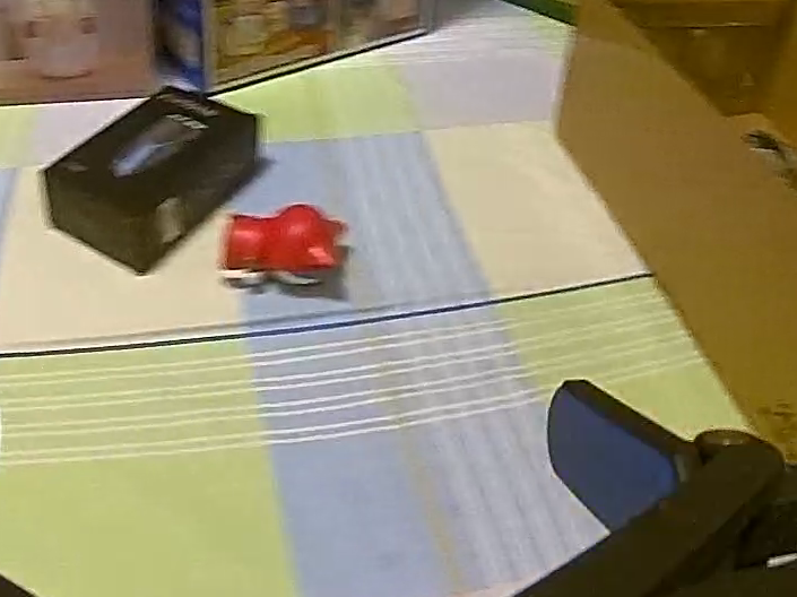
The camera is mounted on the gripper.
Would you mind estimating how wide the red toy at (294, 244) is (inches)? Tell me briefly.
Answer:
Somewhere near 1.6 inches.
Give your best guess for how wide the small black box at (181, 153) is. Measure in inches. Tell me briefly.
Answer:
Maybe 3.5 inches.
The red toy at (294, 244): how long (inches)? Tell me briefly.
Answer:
Looks like 2.6 inches.
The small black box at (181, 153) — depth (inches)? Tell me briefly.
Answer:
Estimated at 20.7 inches.
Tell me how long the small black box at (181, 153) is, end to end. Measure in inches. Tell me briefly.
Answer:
Roughly 5.2 inches at its longest.
